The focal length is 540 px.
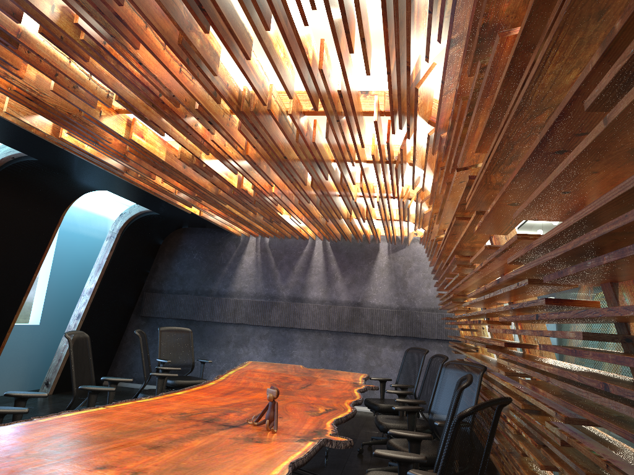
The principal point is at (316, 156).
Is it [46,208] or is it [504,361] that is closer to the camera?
[504,361]

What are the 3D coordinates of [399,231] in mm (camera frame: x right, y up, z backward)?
(1551, -1417, -10264)

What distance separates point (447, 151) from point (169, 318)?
8.21 meters

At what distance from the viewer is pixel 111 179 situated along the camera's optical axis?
7.08 meters

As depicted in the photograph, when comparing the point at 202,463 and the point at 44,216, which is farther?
the point at 44,216

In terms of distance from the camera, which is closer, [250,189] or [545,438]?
[545,438]

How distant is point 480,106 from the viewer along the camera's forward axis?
2.52 meters

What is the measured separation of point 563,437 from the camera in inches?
90.4

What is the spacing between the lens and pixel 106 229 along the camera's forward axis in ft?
36.6

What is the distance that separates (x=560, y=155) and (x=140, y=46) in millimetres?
2485

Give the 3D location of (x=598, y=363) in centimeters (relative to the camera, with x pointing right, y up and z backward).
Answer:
(241, -178, -465)

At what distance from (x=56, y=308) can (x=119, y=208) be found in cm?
259

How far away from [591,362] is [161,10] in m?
4.60

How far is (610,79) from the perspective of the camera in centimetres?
113

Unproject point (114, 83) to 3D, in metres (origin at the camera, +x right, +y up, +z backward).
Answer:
(-1.41, 0.50, -3.78)

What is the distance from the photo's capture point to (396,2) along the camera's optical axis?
8.24 feet

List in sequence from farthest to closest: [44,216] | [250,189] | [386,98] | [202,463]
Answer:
[44,216]
[250,189]
[386,98]
[202,463]

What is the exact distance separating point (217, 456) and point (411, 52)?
2.27 m

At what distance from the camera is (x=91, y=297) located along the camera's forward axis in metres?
9.15

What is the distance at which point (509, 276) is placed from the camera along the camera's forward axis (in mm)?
2606

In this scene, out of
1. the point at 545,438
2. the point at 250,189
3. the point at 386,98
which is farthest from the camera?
the point at 250,189

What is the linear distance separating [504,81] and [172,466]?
7.08 feet

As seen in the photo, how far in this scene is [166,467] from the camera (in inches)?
93.7
